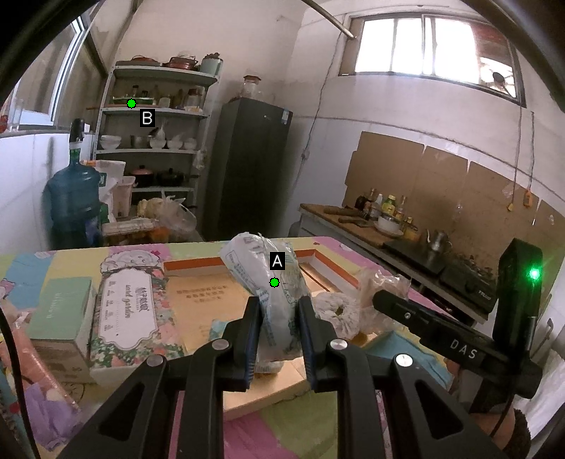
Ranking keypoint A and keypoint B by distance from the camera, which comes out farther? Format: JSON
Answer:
{"result": "keypoint B"}
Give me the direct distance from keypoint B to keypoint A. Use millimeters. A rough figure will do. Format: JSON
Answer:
{"result_mm": 1946}
